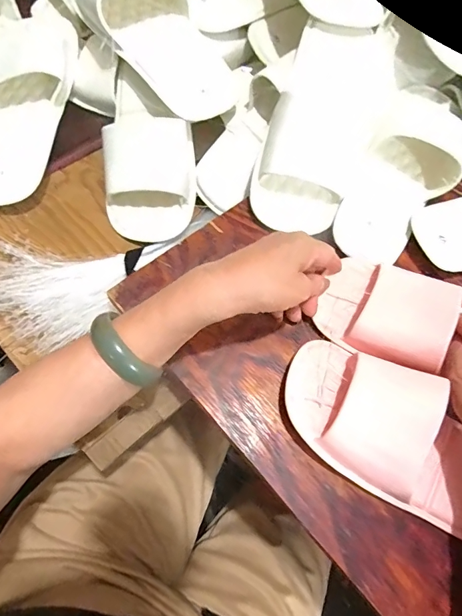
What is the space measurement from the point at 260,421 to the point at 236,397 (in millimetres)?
28

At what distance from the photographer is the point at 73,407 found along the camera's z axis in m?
0.286

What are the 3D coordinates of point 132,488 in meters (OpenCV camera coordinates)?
(-0.110, 0.202, 0.450)

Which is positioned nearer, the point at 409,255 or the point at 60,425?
the point at 60,425

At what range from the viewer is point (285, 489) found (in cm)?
32.4

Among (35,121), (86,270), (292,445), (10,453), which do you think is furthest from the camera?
(35,121)

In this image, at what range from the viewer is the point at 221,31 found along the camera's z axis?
0.488m

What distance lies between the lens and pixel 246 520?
513mm

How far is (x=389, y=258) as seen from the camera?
41.4cm

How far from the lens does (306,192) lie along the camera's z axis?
0.423 meters

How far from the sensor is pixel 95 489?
0.445m

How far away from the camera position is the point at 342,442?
31.0cm

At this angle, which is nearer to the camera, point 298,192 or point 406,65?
point 298,192

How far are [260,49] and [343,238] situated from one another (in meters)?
0.272

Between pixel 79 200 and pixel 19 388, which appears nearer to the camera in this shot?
pixel 19 388

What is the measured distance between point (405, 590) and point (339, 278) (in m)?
0.258

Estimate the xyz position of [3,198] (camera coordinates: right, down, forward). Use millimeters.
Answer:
(-244, -117, 431)

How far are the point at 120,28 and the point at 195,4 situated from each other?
0.100 metres

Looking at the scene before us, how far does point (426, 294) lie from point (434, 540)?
198 mm

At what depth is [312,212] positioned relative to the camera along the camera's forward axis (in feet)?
1.381

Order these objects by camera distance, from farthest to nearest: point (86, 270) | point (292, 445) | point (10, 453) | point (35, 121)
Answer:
point (35, 121), point (86, 270), point (292, 445), point (10, 453)

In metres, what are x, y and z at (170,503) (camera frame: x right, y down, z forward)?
(-0.069, 0.223, 0.459)

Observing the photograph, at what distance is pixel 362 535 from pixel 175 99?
0.461m
